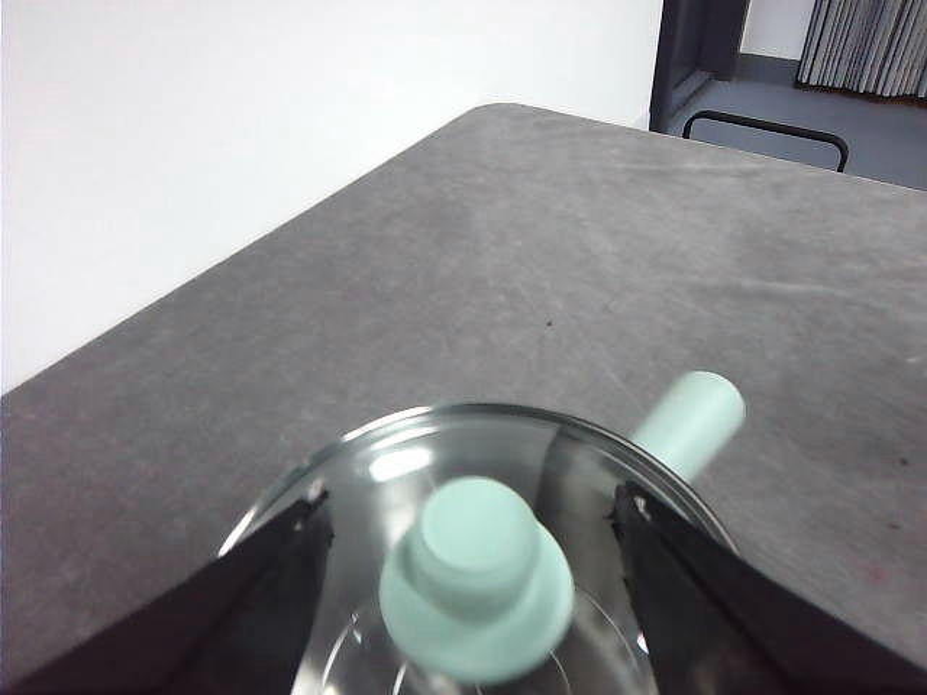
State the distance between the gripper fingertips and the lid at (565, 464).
About 102 mm.
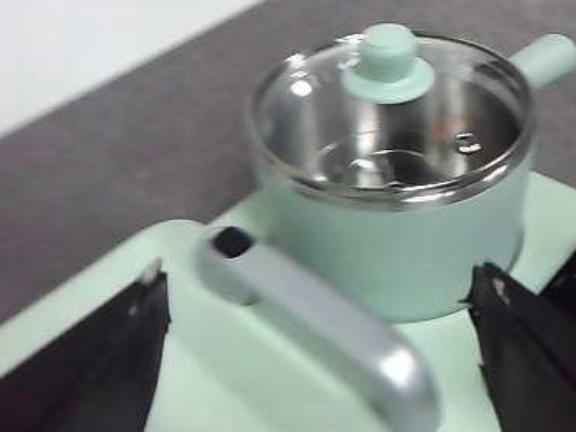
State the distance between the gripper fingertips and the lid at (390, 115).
About 258 mm.
